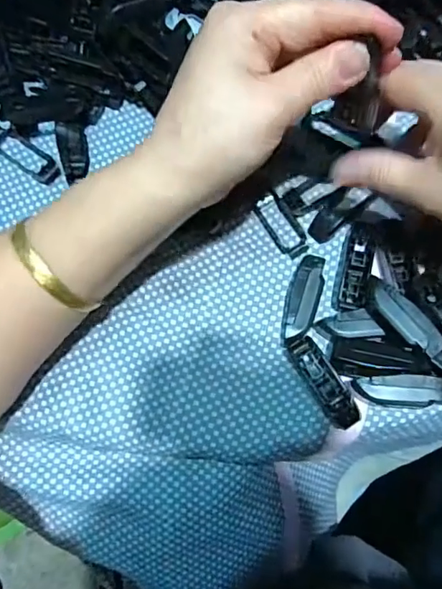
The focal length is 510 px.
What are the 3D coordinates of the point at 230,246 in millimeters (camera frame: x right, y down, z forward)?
(7, -30, 330)

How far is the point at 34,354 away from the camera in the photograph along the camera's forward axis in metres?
0.287

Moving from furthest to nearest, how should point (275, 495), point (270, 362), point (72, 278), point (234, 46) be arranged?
point (275, 495)
point (270, 362)
point (72, 278)
point (234, 46)

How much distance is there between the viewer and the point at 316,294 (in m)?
0.305

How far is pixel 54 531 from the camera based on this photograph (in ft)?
1.147

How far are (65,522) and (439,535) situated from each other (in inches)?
11.64

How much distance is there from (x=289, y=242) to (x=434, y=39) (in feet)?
0.575

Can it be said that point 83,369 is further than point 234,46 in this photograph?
Yes

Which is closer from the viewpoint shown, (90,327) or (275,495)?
(90,327)

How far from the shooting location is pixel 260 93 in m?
0.216

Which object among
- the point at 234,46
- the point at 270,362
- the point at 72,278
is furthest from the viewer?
the point at 270,362

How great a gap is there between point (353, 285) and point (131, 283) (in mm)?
138

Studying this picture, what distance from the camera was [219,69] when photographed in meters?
0.215

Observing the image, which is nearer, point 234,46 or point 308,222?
point 234,46

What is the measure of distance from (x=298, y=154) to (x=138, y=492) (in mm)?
257

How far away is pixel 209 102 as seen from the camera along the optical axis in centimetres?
21.5

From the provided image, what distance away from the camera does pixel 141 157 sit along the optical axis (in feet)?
0.755

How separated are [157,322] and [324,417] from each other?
0.116 m

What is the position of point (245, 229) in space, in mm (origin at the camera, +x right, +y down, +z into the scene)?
(16, -42, 334)

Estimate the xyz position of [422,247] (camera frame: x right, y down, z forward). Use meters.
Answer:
(0.125, -0.029, 0.310)

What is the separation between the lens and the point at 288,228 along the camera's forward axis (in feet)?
1.081

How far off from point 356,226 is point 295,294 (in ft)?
0.208

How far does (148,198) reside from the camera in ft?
0.743
